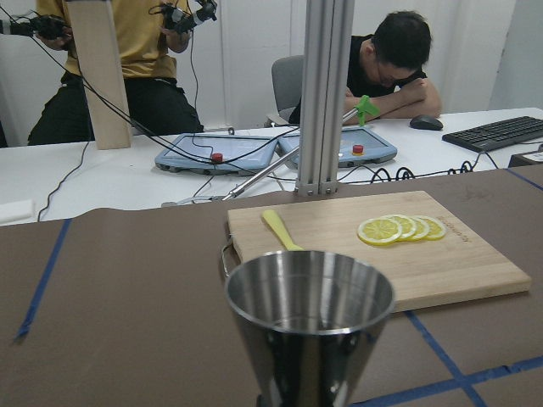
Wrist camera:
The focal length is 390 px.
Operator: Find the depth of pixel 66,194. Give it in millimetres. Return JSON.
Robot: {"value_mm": 903}
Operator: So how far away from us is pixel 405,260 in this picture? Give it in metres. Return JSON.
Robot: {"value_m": 0.485}
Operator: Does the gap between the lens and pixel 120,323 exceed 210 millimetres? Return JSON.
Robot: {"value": true}
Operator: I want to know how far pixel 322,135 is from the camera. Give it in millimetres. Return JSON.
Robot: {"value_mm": 616}
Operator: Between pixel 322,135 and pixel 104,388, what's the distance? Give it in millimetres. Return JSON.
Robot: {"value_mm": 445}
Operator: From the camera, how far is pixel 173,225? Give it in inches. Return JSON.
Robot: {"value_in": 23.2}
